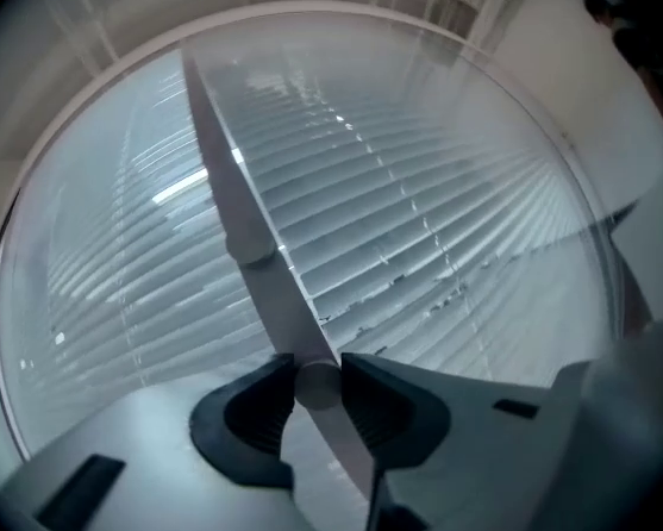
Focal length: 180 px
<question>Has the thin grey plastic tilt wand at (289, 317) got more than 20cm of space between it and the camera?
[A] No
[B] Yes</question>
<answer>[A]</answer>
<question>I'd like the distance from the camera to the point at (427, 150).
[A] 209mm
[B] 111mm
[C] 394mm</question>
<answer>[A]</answer>
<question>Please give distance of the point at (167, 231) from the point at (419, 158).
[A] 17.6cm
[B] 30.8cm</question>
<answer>[B]</answer>
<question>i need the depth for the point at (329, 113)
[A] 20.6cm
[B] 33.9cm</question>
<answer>[A]</answer>
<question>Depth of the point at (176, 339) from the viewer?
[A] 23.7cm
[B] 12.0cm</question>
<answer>[B]</answer>
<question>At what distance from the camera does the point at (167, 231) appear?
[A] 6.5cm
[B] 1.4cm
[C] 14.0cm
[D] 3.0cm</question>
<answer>[C]</answer>
